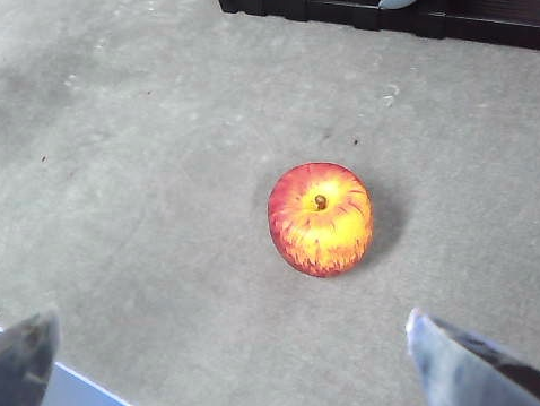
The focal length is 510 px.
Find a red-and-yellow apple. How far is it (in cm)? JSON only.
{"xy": [321, 217], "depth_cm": 31.5}
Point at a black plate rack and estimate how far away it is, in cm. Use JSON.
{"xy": [456, 6], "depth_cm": 42.9}
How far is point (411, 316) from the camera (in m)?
0.335
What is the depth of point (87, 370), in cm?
38.4
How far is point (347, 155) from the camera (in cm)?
40.7
